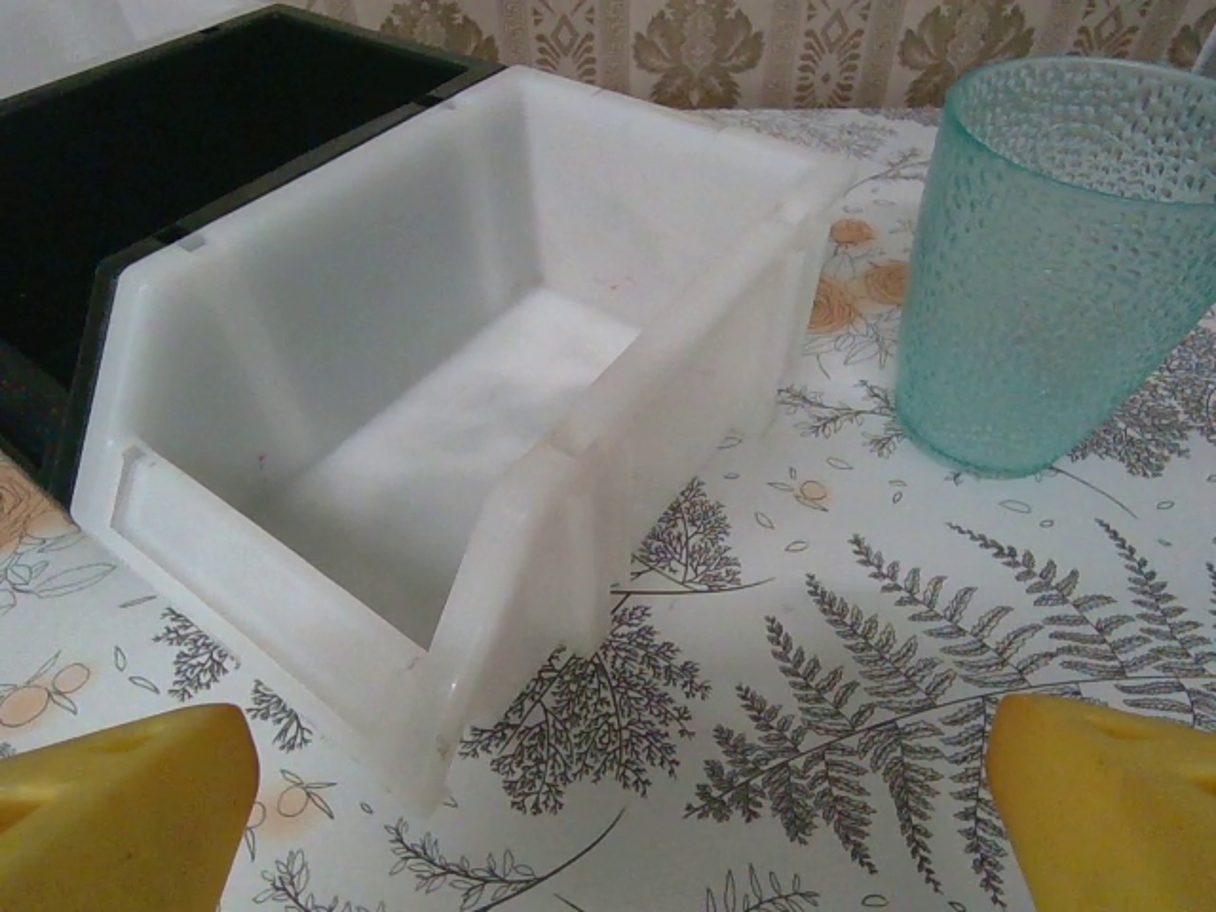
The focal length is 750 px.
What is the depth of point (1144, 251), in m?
0.15
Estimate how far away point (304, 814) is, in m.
0.16
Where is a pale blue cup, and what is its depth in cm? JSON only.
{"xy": [1055, 257], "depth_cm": 16.1}
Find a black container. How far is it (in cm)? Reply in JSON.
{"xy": [171, 152], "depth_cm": 26.9}
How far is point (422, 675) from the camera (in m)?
0.13
